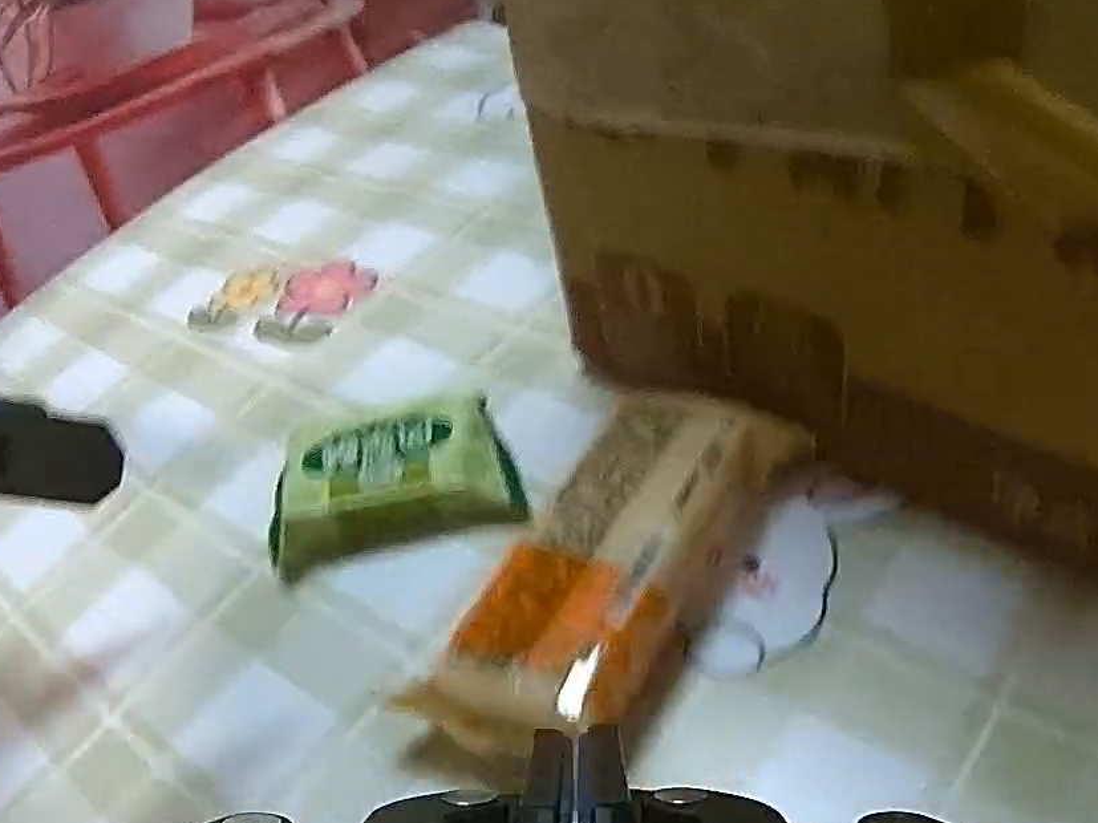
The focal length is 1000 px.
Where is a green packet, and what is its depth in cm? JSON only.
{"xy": [430, 467], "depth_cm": 28.5}
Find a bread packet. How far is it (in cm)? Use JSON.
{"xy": [622, 563], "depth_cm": 23.1}
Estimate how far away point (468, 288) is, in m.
0.38
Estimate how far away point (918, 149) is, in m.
0.19
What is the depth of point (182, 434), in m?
0.34
